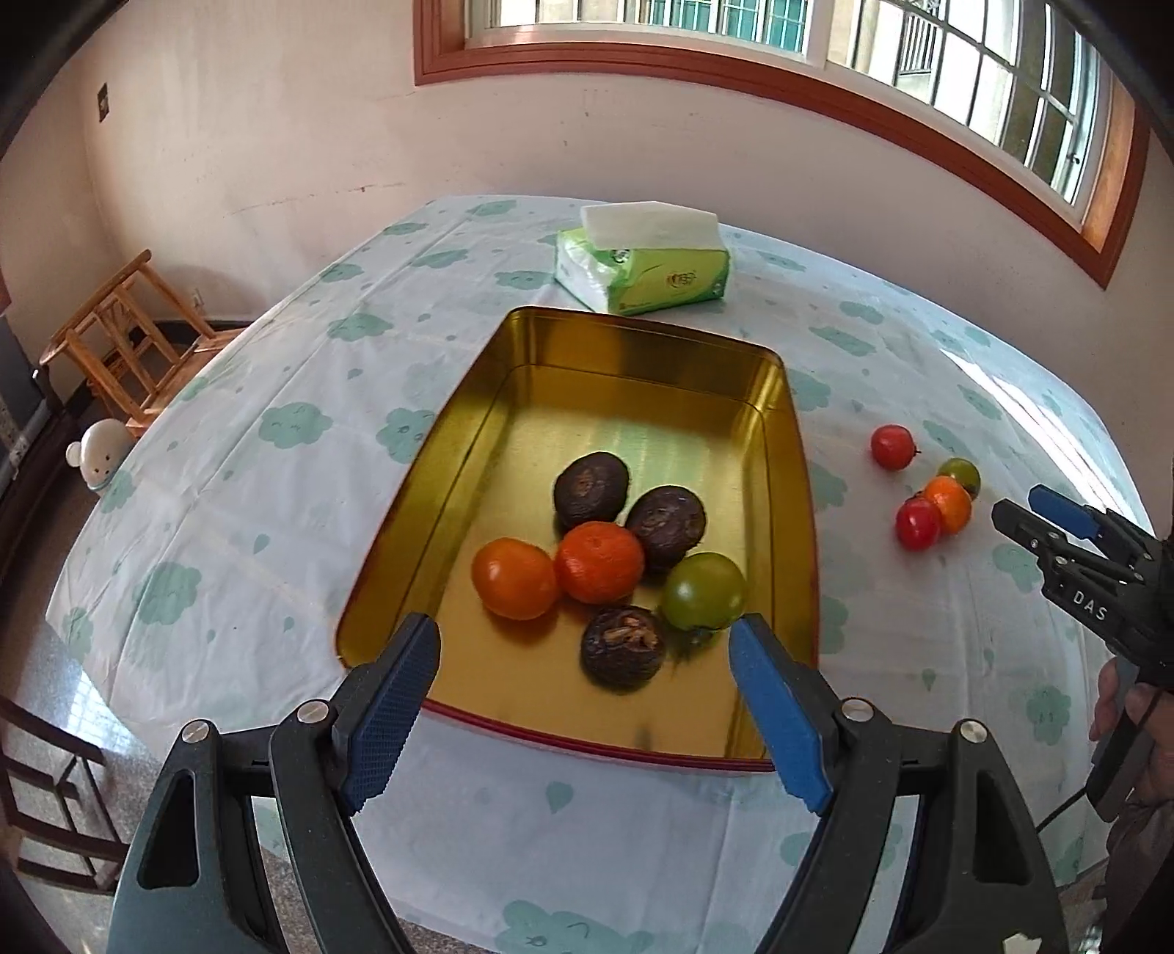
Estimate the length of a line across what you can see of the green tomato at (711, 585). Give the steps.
Physical span ≈ 4.0 cm
Endpoints: (670, 628), (735, 562)
Apparent span = √((735 - 670)² + (628 - 562)²) = 93 px
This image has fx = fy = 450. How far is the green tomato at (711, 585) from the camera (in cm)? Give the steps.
Distance from the camera = focal length · physical span / apparent span = 450 · 4.0 / 93 = 19.4 cm
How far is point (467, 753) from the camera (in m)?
0.162
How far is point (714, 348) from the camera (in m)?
0.265
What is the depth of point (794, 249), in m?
0.512
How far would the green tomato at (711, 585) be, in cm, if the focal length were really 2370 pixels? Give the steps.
Distance from the camera = focal length · physical span / apparent span = 2370 · 4.0 / 93 = 101.9 cm
